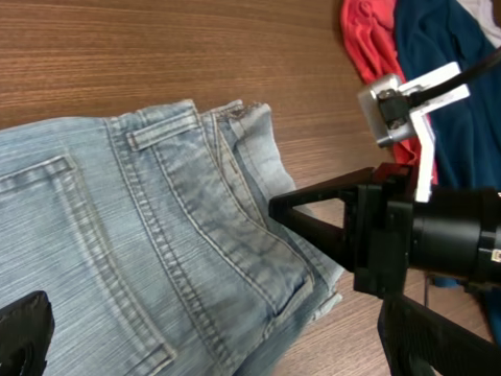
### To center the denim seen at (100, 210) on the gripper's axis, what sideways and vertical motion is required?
It's 81 mm left and 45 mm down in the gripper's frame.

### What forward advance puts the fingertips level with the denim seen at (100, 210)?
Roughly 134 mm.

